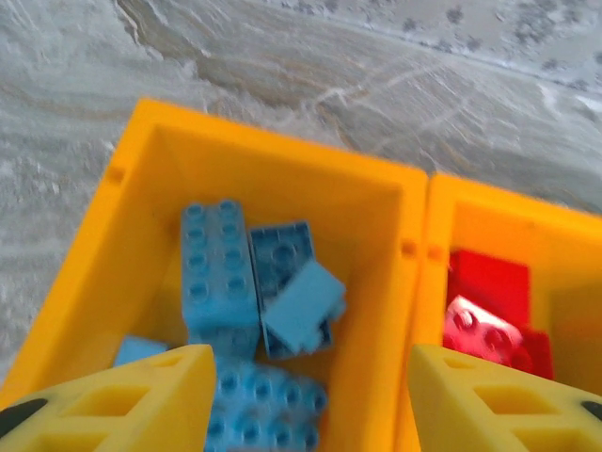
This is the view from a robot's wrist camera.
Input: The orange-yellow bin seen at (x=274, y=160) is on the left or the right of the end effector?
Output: Left, judging by the image.
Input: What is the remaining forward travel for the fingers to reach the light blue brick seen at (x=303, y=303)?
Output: About 51 millimeters.
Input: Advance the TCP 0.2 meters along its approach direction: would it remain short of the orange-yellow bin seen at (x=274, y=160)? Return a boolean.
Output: False
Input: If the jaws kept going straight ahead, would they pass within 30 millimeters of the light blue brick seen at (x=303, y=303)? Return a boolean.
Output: True
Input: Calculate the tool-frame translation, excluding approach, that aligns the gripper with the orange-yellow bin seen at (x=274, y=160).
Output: Move the gripper 15 millimeters left and 31 millimeters up.
